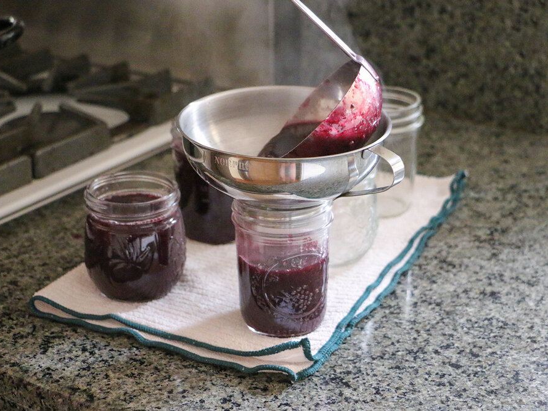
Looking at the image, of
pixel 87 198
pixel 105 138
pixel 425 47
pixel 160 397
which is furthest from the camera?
pixel 425 47

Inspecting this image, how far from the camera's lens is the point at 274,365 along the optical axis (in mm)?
667

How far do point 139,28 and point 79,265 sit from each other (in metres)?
0.64

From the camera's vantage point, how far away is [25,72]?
1328 millimetres

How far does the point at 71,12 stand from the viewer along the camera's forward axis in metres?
1.39

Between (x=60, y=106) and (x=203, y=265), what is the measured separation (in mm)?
425

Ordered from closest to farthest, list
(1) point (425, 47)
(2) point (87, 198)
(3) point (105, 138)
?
(2) point (87, 198)
(3) point (105, 138)
(1) point (425, 47)

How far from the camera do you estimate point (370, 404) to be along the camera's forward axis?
636 mm

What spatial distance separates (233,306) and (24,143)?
0.45 metres

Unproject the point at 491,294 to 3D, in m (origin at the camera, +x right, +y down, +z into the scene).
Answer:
(0.25, 0.10, 0.81)

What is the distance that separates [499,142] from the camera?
124 cm

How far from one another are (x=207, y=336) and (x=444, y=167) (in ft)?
1.94

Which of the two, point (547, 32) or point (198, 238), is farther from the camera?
point (547, 32)

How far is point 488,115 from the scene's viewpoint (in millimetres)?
1316

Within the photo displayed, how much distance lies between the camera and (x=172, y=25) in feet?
4.36

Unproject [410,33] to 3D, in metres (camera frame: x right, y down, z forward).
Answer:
(0.26, -0.33, 1.31)

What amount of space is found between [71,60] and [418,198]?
0.70 meters

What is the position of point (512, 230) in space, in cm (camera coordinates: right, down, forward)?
(33, 3, 95)

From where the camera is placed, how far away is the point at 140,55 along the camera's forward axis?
4.52ft

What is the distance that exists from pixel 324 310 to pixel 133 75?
795 millimetres

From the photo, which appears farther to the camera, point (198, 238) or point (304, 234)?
point (198, 238)

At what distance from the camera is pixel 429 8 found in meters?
1.27
